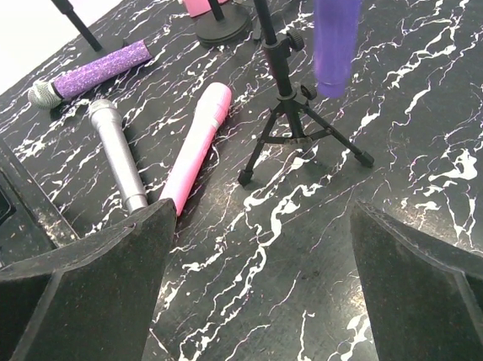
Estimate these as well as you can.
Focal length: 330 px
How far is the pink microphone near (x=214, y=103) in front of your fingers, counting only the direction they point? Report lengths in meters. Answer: About 0.284m
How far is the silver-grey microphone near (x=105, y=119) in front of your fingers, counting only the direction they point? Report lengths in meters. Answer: About 0.301m
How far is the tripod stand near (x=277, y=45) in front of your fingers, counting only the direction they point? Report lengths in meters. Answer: About 0.192m
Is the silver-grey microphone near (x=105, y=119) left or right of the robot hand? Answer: Left
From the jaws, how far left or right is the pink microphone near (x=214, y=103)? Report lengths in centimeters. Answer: 6.9cm left
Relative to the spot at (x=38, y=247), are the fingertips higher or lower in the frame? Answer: Higher
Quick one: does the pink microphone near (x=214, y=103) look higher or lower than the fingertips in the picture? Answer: Higher
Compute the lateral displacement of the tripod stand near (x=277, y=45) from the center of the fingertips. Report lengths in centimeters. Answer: 1.3cm right
